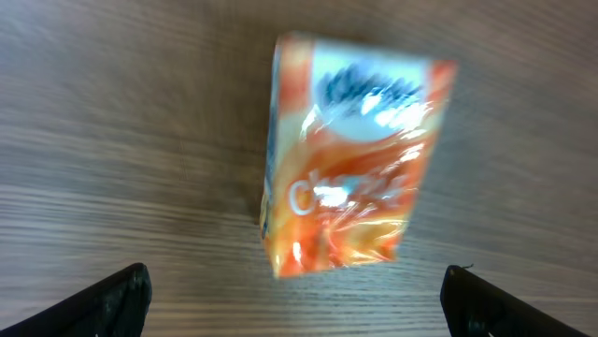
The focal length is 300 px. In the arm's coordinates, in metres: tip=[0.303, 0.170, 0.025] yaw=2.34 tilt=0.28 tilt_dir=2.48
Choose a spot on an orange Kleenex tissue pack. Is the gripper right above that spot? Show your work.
Orange Kleenex tissue pack: pixel (360, 96)
Spot straight below the gripper: (291, 268)
Offset right in the image ≈ 0.020 m
Offset up in the image ≈ 0.055 m
Image right, in the arm's axes = (cos(yaw), sin(yaw)) = (cos(2.34), sin(2.34)) = (-0.696, 0.718)
Image up, in the arm's axes = (-sin(yaw), cos(yaw)) = (-0.718, -0.696)
Move = offset right × image right + offset up × image up = 0.020 × (-0.696, 0.718) + 0.055 × (-0.718, -0.696) = (-0.053, -0.024) m
Target = tip + move = (0.303, 0.170) + (-0.053, -0.024) = (0.250, 0.146) m
Length of the move = √((-0.053)² + (-0.024)²) = 0.058 m
Lined up (within 0.02 m)? 0.058 ≥ 0.02, so no
